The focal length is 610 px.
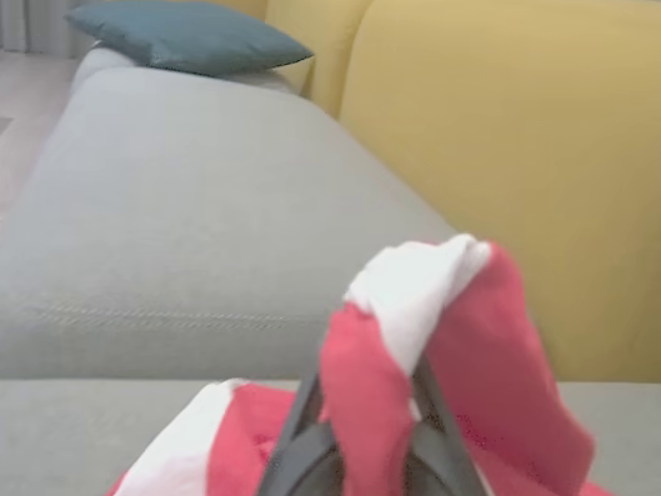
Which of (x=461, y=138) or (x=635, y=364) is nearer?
(x=635, y=364)

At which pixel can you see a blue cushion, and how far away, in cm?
(185, 36), 152.2 cm

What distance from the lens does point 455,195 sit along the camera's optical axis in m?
0.934

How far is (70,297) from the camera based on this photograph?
19.74 inches

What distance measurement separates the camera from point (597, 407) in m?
0.419

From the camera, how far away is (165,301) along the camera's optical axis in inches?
20.39

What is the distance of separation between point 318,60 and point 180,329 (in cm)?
136.3

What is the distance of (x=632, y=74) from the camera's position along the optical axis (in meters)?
0.627

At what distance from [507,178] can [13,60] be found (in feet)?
9.748

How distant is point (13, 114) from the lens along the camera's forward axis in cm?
220.2

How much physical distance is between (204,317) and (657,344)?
449 mm

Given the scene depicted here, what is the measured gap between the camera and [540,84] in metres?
0.767

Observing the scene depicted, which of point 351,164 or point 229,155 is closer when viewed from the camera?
point 229,155

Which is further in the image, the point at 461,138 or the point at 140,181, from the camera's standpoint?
the point at 461,138

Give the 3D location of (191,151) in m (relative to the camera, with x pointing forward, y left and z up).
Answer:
(0.837, 0.183, 0.127)

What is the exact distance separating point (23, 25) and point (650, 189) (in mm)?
3446

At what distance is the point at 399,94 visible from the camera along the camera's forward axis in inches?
47.49

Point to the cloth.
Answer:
[429,364]

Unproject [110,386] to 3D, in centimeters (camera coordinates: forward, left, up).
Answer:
(36.6, 13.0, -8.3)
